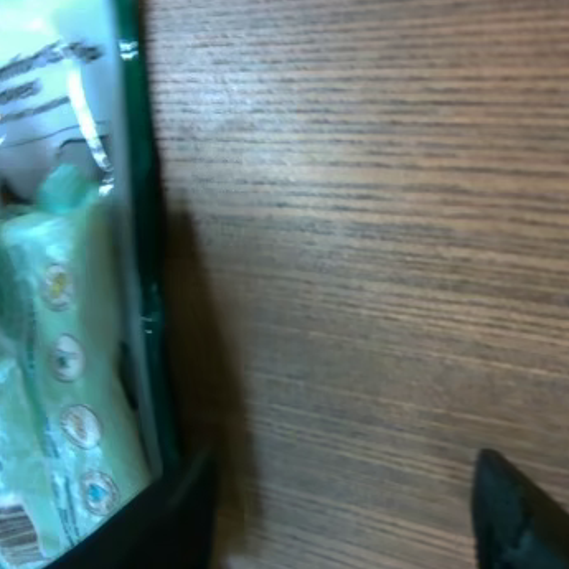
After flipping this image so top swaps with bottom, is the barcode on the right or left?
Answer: Left.
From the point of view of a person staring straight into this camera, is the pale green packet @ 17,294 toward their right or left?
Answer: Right.
